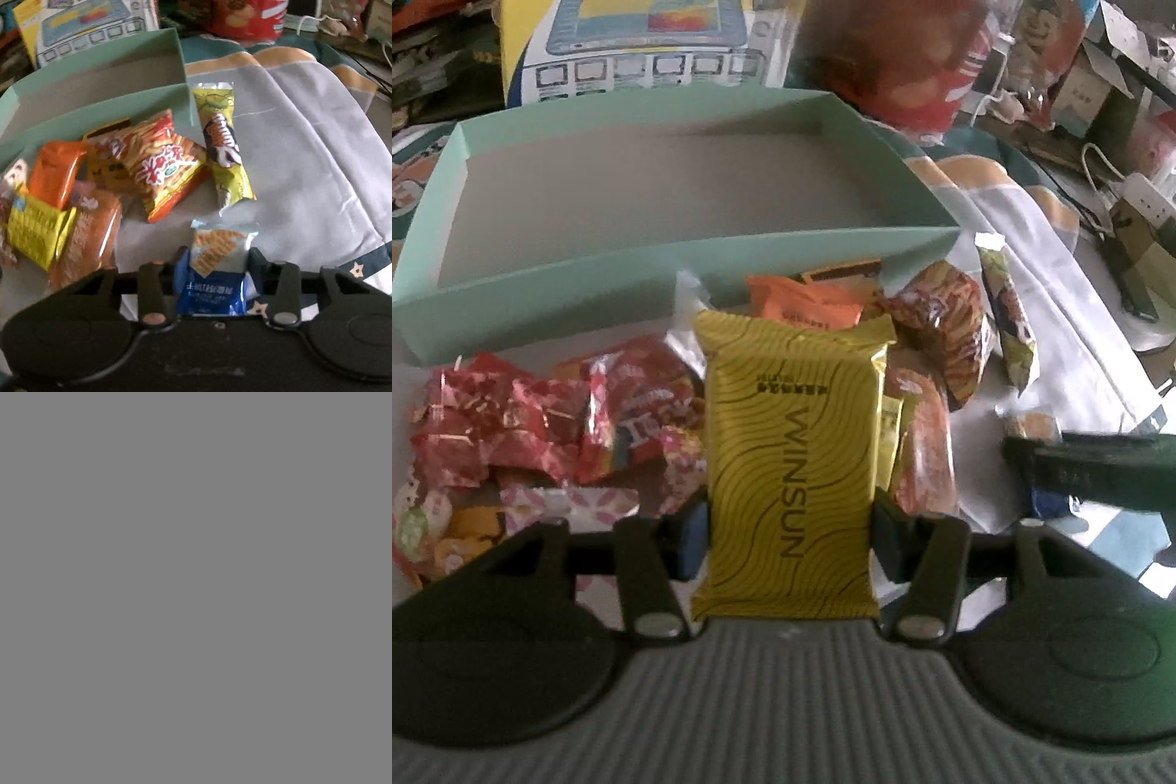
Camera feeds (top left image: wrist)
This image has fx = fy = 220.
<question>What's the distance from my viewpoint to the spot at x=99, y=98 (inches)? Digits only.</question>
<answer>11.8</answer>
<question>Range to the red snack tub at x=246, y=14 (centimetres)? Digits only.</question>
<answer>32.9</answer>
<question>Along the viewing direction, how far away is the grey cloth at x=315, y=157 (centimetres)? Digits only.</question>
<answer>21.1</answer>
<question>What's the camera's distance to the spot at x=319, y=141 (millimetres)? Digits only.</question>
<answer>222</answer>
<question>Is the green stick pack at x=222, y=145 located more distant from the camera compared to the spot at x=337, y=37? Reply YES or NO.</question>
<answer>NO.</answer>
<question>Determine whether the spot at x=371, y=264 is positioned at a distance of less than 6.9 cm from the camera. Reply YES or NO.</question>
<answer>NO.</answer>
